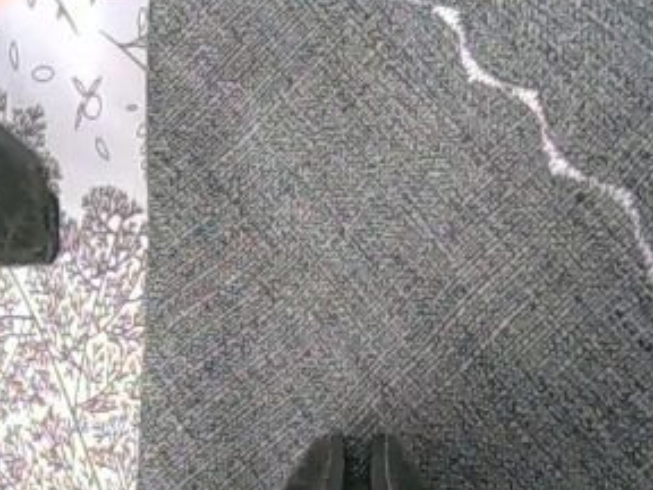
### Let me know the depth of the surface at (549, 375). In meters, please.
Around 0.136 metres.

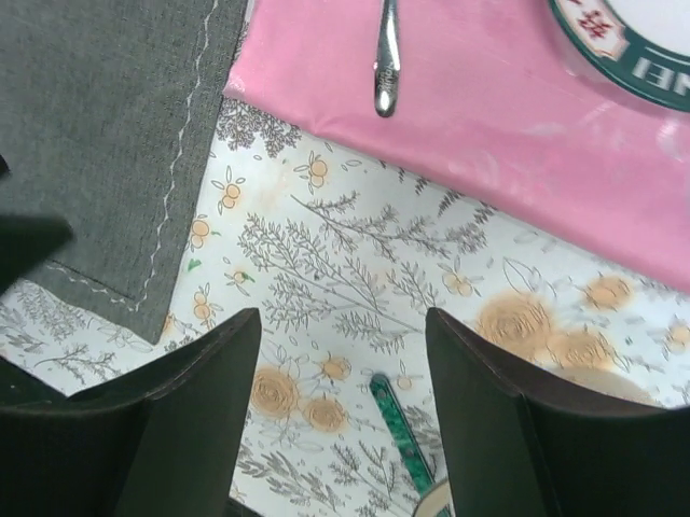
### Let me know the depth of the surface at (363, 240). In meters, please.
Around 0.265 metres.

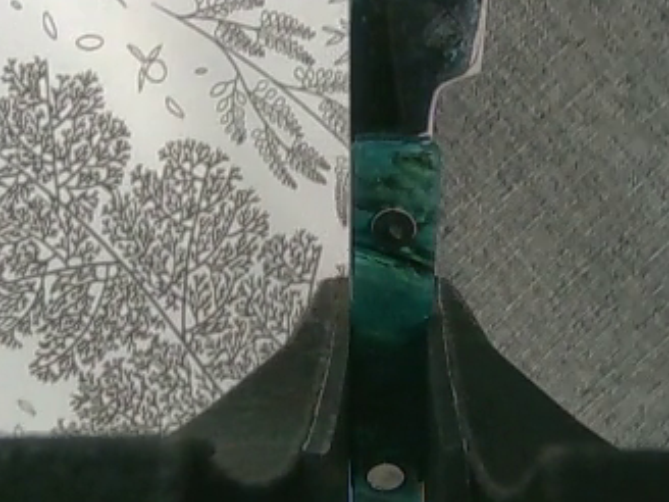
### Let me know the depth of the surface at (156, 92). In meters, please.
Around 0.212 metres.

